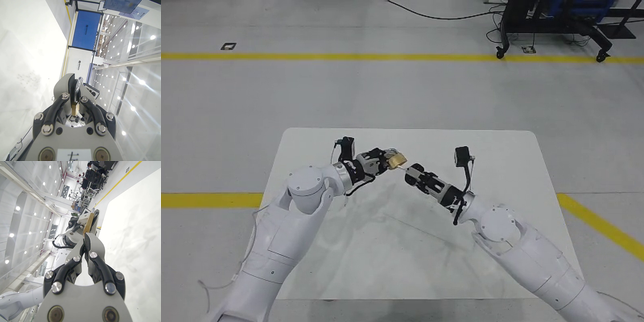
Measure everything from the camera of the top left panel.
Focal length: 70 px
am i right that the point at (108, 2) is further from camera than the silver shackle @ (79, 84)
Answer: yes
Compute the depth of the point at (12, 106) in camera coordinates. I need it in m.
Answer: 0.218 meters from the camera.
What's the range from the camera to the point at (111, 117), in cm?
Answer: I'd say 7.6 centimeters.
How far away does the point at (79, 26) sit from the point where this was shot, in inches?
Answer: The point at (79, 26) sits about 112.3 inches away.
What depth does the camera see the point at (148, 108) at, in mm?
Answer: That's 3509 millimeters.
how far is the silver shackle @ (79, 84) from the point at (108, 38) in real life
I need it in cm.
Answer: I get 783.9 centimeters.
